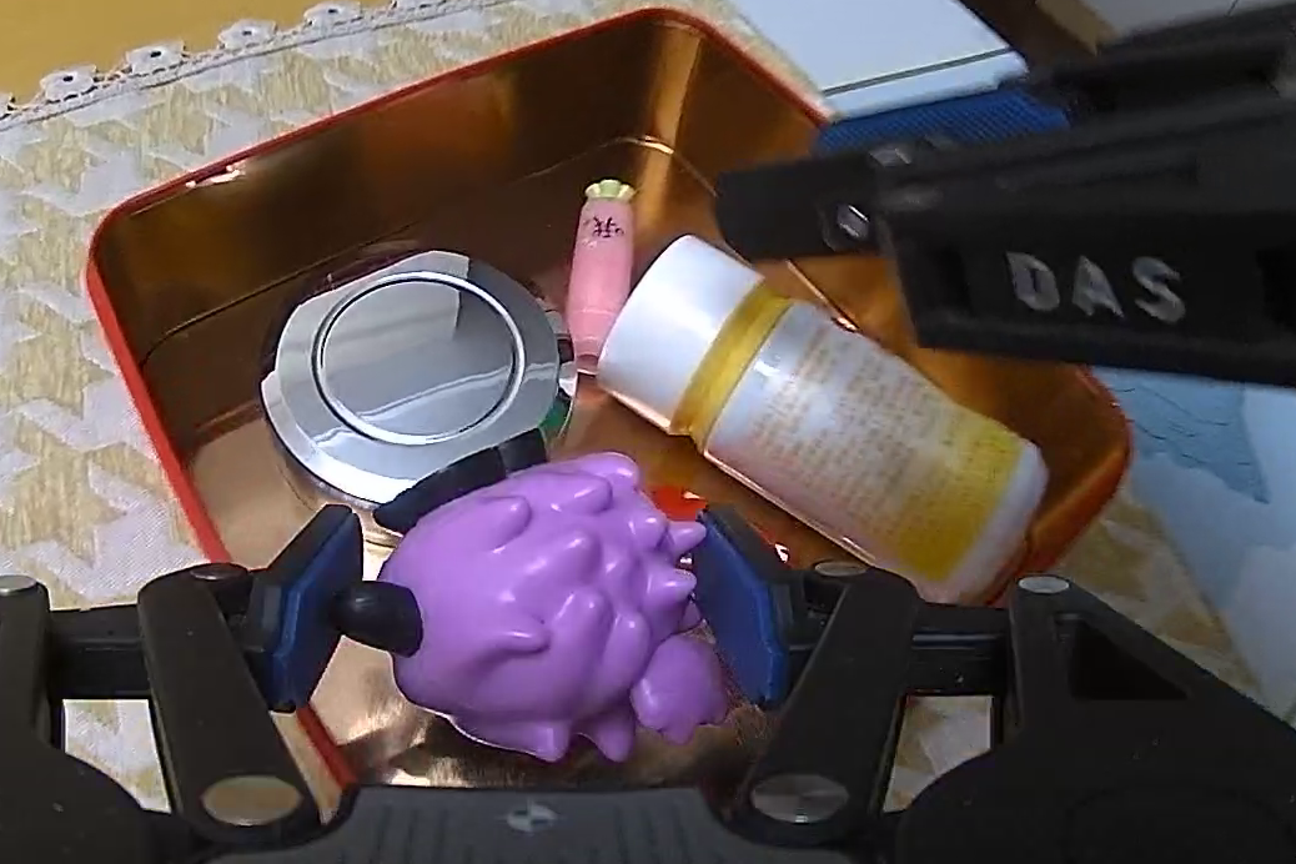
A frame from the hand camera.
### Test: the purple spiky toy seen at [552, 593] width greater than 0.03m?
yes

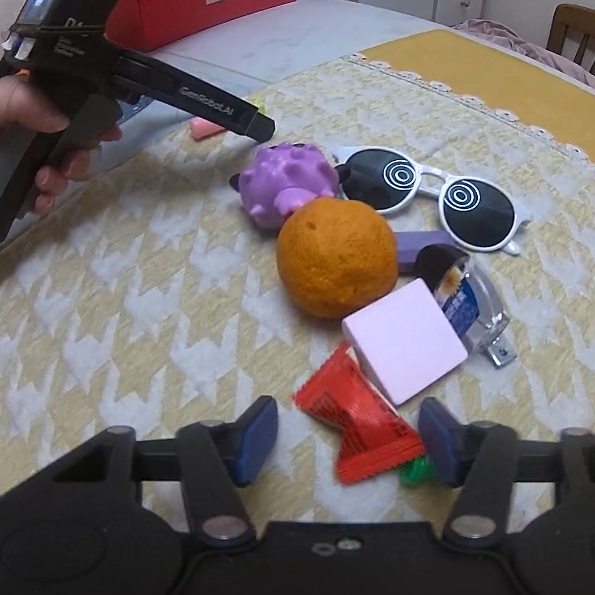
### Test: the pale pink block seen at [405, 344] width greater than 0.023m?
yes

